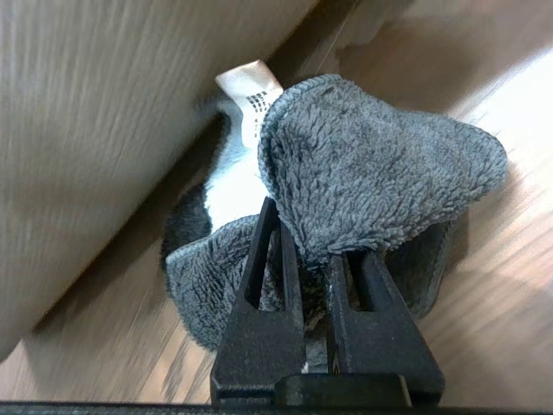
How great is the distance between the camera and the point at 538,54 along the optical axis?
0.139m

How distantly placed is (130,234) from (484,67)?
0.250m

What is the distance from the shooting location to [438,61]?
0.160 metres

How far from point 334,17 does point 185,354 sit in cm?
22.0

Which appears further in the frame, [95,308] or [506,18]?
[95,308]

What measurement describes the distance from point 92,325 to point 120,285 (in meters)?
0.054

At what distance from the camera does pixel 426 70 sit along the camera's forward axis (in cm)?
16.3

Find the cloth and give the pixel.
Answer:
[367, 173]

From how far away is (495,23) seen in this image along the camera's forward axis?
5.83 inches

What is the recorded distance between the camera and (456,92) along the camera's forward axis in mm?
155

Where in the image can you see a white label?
(252, 93)

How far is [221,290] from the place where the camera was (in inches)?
4.98

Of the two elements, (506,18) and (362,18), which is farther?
(362,18)

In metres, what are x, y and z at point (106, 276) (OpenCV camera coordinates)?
(-0.139, 0.056, 0.301)

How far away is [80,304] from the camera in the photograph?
323 mm

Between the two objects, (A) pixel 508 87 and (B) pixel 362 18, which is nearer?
(A) pixel 508 87

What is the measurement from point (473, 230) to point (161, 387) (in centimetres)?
21.9

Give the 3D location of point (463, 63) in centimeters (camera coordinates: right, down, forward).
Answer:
(7.8, -6.0, 15.4)

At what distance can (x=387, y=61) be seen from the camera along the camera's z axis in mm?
174
